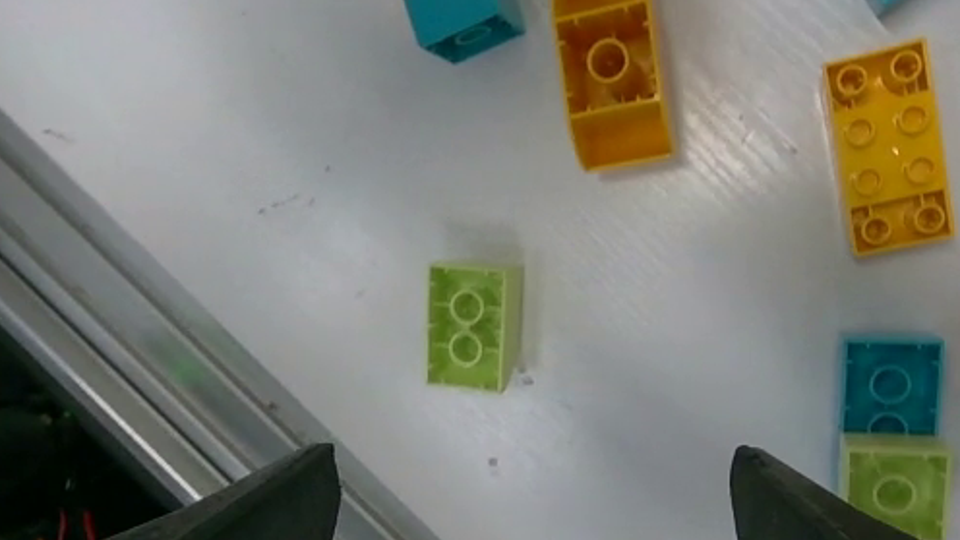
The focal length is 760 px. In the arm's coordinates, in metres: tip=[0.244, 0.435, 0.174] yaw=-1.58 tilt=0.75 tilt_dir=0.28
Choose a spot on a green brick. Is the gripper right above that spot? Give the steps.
Green brick: at (473, 299)
Spot straight below the gripper: (652, 355)
Gap right in the picture ≈ -0.068 m
Gap up in the picture ≈ 0.021 m
Picture right, in the arm's axes = (cos(yaw), sin(yaw)) = (cos(-1.58), sin(-1.58)) = (-0.009, -1.000)
Picture up, in the arm's axes = (-sin(yaw), cos(yaw)) = (1.000, -0.009)
Move = gap right * picture right + gap up * picture up = -0.068 * (-0.009, -1.000) + 0.021 * (1.000, -0.009) = (0.022, 0.068) m
Target = tip + move = (0.244, 0.435) + (0.022, 0.068) = (0.266, 0.503) m
Length of the move = sqrt(0.022^2 + 0.068^2) = 0.071 m
Lined up (within 0.02 m)? 0.071 >= 0.02, so no
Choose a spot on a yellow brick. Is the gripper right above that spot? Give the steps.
Yellow brick: at (881, 99)
Spot straight below the gripper: (652, 355)
Gap right in the picture ≈ 0.075 m
Gap up in the picture ≈ 0.089 m
Picture right, in the arm's axes = (cos(yaw), sin(yaw)) = (cos(-1.58), sin(-1.58)) = (-0.009, -1.000)
Picture up, in the arm's axes = (-sin(yaw), cos(yaw)) = (1.000, -0.009)
Move = gap right * picture right + gap up * picture up = 0.075 * (-0.009, -1.000) + 0.089 * (1.000, -0.009) = (0.088, -0.076) m
Target = tip + move = (0.244, 0.435) + (0.088, -0.076) = (0.332, 0.359) m
Length of the move = sqrt(0.088^2 + (-0.076)^2) = 0.116 m
Lined up (within 0.02 m)? 0.116 >= 0.02, so no
